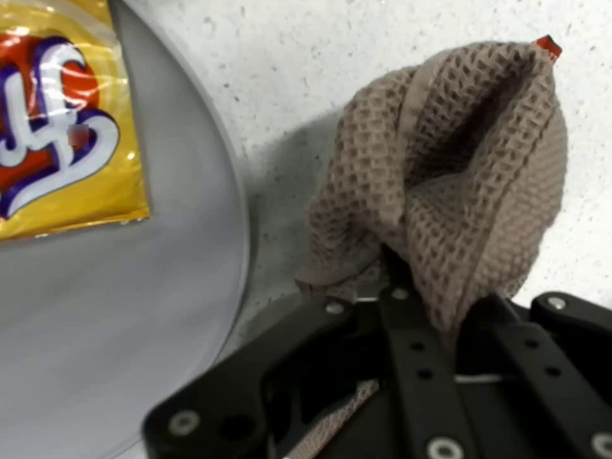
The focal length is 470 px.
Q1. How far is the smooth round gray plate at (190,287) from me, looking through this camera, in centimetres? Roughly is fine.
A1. 22

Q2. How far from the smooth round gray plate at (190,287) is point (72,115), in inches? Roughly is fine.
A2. 4

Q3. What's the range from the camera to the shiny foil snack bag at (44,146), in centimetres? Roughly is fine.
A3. 16

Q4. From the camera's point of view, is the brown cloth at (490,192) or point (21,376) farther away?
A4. point (21,376)

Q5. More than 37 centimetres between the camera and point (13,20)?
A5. no

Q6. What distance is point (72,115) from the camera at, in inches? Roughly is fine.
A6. 7

